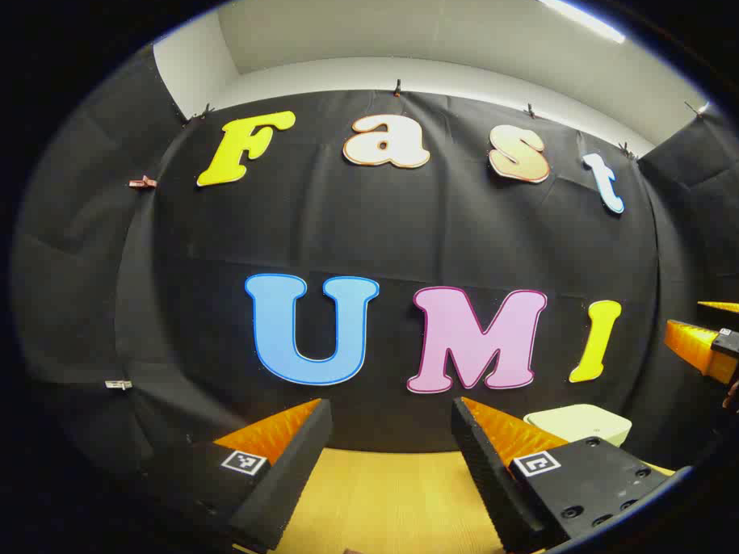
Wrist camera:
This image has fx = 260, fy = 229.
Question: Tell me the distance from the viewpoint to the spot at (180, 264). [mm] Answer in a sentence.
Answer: From the viewpoint of this photo, the spot at (180, 264) is 622 millimetres away.

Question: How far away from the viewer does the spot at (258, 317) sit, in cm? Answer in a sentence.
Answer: In camera coordinates, the spot at (258, 317) has a depth of 59.5 centimetres.

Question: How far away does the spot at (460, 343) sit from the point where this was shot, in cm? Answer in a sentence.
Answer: Relative to the camera, the spot at (460, 343) sits at a depth of 56.7 centimetres.

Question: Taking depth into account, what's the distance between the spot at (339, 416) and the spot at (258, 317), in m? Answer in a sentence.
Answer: From the spot at (339, 416) to the spot at (258, 317) it is 0.360 metres.

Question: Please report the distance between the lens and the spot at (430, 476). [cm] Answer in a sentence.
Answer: The spot at (430, 476) appears at a camera distance of 49.9 centimetres.

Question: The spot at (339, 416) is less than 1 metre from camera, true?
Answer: Yes.

